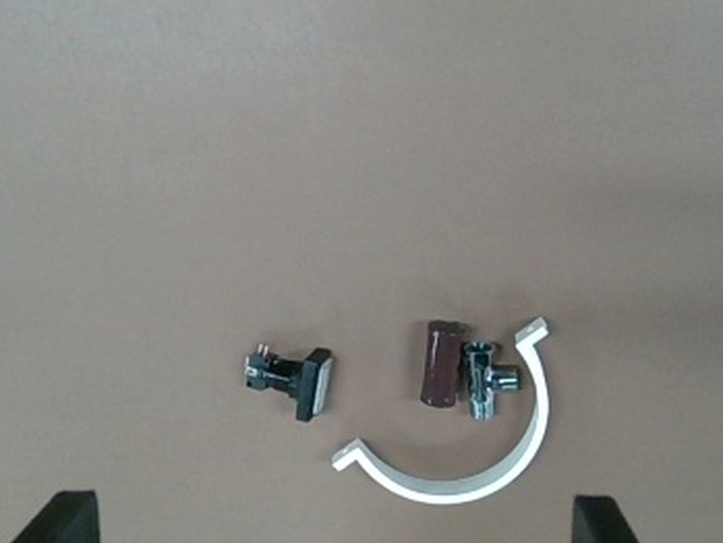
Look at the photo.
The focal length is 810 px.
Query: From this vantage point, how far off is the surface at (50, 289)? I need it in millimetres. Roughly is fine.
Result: 645 millimetres
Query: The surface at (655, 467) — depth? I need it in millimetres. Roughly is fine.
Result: 633 millimetres
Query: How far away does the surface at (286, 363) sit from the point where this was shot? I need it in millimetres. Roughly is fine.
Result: 632 millimetres
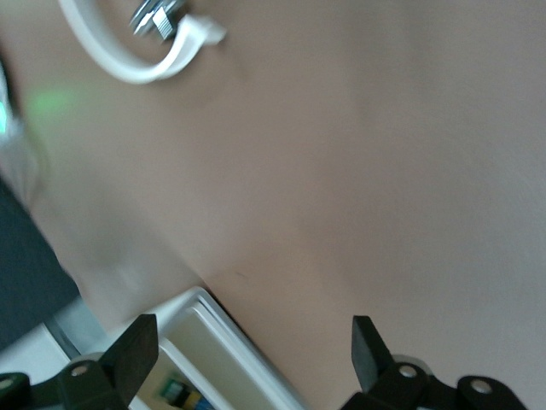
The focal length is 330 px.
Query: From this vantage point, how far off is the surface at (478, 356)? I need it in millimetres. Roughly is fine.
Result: 300 millimetres
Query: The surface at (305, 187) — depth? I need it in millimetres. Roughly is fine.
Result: 304 millimetres
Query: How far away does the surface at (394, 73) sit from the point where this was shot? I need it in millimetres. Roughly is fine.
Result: 225 millimetres
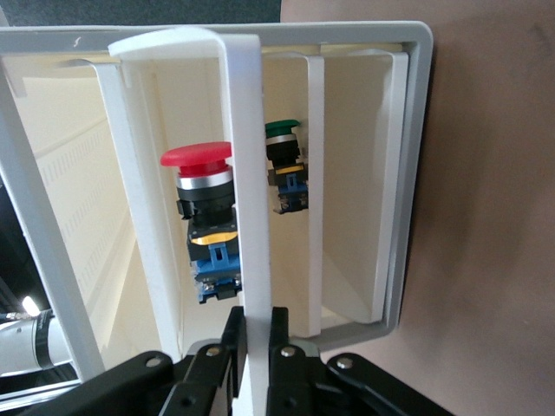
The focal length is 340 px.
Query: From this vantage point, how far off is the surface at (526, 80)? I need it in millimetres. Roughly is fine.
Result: 180 millimetres
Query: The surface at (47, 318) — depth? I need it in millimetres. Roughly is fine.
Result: 519 millimetres
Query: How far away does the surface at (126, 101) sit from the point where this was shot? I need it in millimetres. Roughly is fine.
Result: 206 millimetres
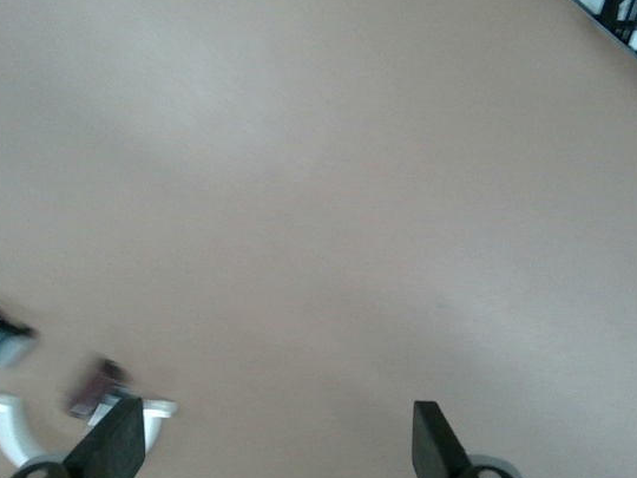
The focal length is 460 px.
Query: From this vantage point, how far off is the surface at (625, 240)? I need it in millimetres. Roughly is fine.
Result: 473 millimetres
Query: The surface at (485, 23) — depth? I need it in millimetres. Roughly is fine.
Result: 457 millimetres
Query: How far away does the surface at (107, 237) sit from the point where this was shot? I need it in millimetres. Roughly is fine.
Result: 470 millimetres
